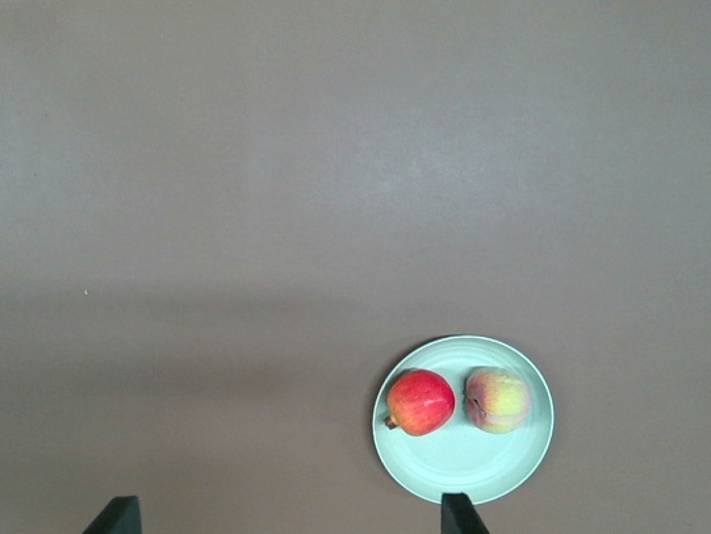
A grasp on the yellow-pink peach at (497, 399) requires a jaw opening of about 7.5 centimetres.
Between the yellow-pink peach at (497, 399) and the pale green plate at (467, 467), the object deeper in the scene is the pale green plate.
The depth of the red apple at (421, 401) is 55.8 centimetres.
